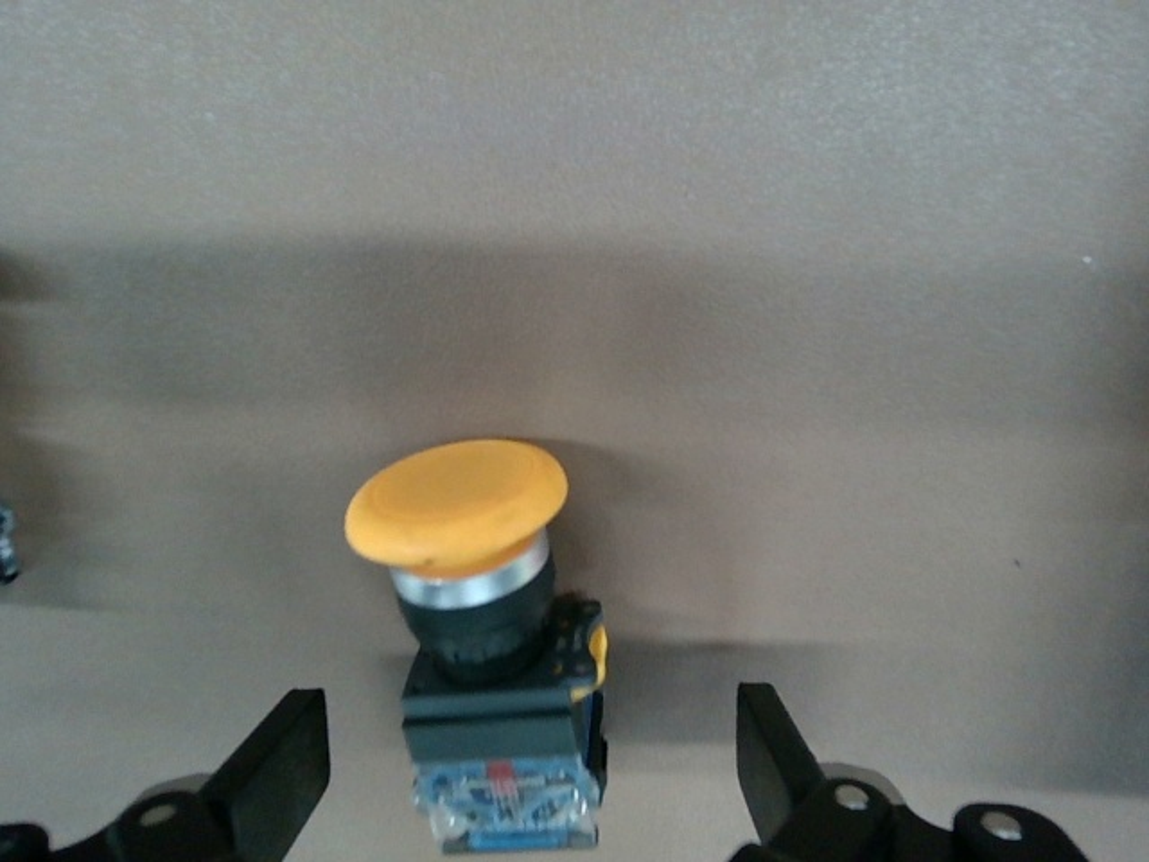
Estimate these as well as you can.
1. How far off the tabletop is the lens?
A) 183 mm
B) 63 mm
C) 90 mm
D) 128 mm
D
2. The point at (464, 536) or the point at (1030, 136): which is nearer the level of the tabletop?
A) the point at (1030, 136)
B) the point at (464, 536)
A
